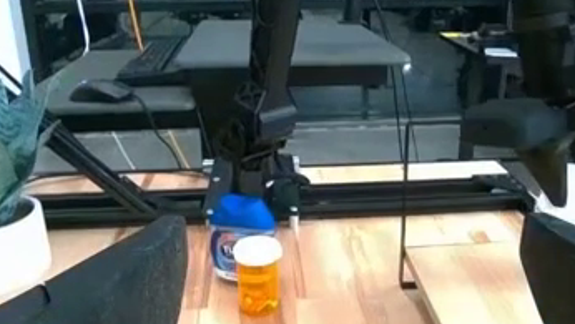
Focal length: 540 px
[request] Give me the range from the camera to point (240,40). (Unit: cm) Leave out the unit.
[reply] 124.7
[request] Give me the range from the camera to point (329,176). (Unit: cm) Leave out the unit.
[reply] 82.6
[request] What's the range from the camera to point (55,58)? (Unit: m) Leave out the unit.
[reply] 3.691
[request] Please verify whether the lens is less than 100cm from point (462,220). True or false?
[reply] true
